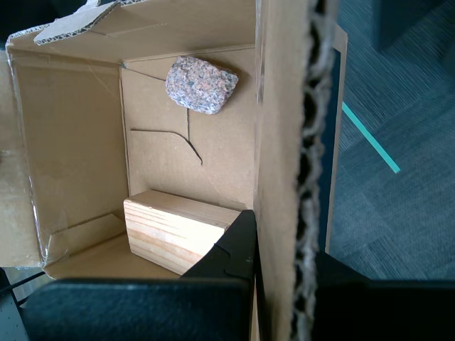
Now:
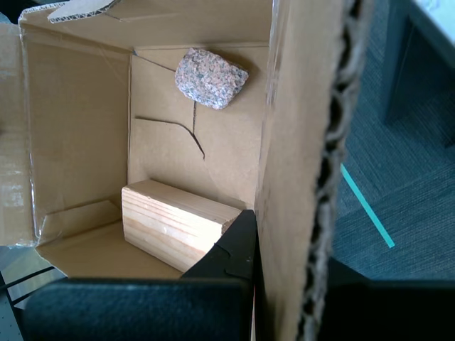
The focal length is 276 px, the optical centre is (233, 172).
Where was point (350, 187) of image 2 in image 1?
[351, 119]
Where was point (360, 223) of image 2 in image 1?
[364, 153]
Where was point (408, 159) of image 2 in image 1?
[405, 82]
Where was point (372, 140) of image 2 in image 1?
[368, 69]
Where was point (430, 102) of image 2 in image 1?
[423, 22]
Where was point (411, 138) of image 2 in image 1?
[407, 61]
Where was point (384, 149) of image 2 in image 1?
[381, 76]
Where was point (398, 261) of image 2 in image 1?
[405, 185]
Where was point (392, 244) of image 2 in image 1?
[398, 169]
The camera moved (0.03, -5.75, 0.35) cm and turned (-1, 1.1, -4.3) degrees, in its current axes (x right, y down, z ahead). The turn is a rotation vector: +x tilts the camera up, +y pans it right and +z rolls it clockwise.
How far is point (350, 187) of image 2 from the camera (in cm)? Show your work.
Match in image 1: (351, 119)
Lens distortion: small
With the camera's turn undone = (351, 119) rotated by (1, -1.1, 4.3) degrees = (349, 123)
Shift in y = 123 - 187 = -64 px
Pixels from centre = 123 - 172 = -49 px
Depth = (focal length * move down - pixels from centre * move ahead) / shift = (276 * (-5.75) - (-49) * 0.35) / (-64) = (-1587 - (-17.15)) / (-64) = -1569.85 / (-64) = 24.5 cm
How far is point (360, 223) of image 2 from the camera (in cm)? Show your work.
Match in image 1: (364, 153)
Lens distortion: small
With the camera's turn undone = (364, 153) rotated by (1, -1.1, 4.3) degrees = (359, 158)
Shift in y = 158 - 223 = -65 px
Pixels from centre = 158 - 172 = -14 px
Depth = (focal length * move down - pixels from centre * move ahead) / shift = (276 * (-5.75) - (-14) * 0.35) / (-65) = (-1587 - (-4.9)) / (-65) = -1582.1 / (-65) = 24.3 cm
